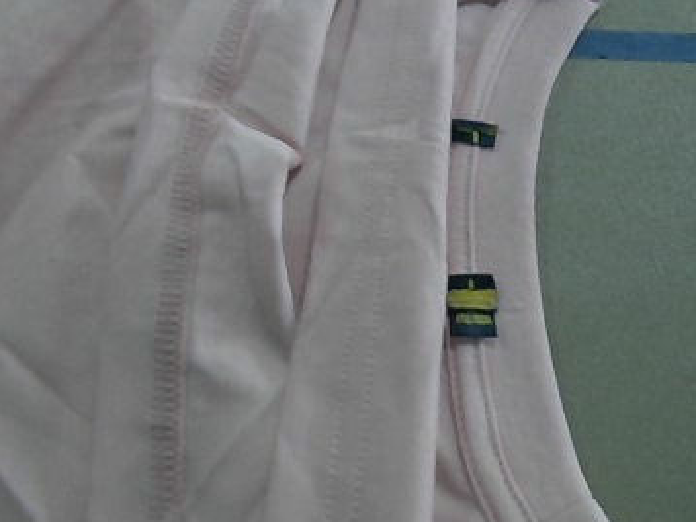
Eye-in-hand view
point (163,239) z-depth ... 225mm
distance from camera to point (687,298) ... 212mm
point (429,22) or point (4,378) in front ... point (4,378)
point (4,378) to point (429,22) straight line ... 140mm
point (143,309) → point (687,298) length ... 129mm
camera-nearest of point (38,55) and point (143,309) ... point (143,309)
